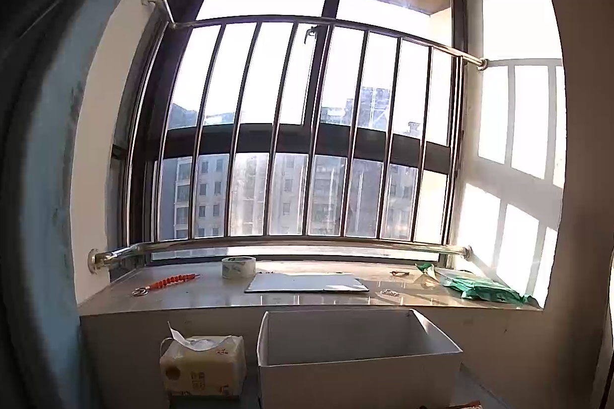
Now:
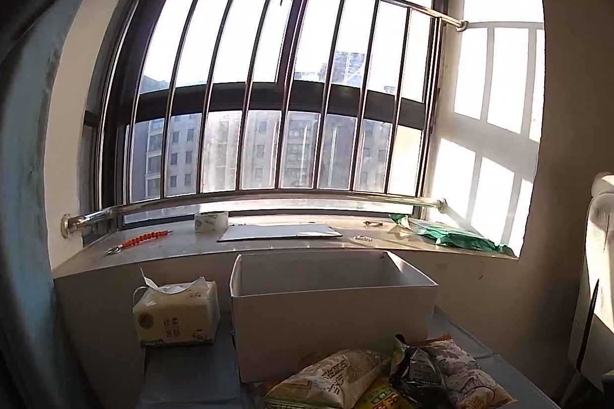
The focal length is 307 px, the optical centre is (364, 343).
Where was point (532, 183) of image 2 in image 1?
[556, 231]
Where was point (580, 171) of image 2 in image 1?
[603, 216]
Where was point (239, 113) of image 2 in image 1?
[266, 155]
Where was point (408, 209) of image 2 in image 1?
[434, 257]
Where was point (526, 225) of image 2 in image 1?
[551, 275]
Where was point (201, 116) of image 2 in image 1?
[228, 155]
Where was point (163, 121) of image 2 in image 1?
[191, 158]
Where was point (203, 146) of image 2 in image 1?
[231, 184]
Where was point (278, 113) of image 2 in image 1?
[305, 157]
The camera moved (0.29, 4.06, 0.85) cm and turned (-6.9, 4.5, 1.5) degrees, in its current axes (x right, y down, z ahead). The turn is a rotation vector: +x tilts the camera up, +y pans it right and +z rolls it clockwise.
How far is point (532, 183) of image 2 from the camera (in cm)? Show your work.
Match in image 1: (556, 231)
Lens distortion: too large to triangulate
Depth by eye ≈ 67.1 cm
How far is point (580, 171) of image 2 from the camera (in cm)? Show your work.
Match in image 1: (603, 216)
Lens distortion: too large to triangulate
Depth by eye ≈ 67.4 cm
